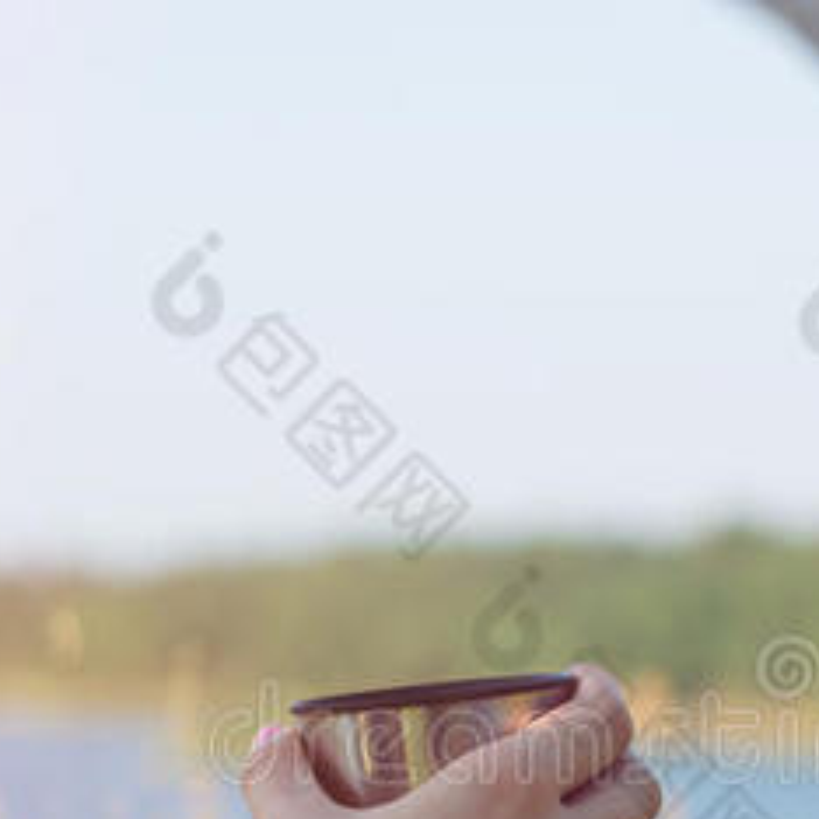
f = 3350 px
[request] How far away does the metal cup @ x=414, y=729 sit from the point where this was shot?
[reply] The distance between the lens and the metal cup @ x=414, y=729 is 86.3 centimetres.
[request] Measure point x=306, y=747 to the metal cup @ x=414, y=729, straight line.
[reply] Measured in 3D, the distance from point x=306, y=747 to the metal cup @ x=414, y=729 is 4.1 centimetres.
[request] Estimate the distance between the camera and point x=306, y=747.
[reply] The depth at point x=306, y=747 is 89.0 centimetres.
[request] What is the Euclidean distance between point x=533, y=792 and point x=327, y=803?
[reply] Measured point to point, point x=533, y=792 and point x=327, y=803 are 5.6 centimetres apart.
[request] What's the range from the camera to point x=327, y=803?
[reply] Point x=327, y=803 sits 87.5 centimetres from the camera.
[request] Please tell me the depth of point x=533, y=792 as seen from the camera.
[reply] Relative to the camera, point x=533, y=792 sits at a depth of 86.3 centimetres.
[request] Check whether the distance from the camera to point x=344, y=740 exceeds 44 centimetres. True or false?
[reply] True
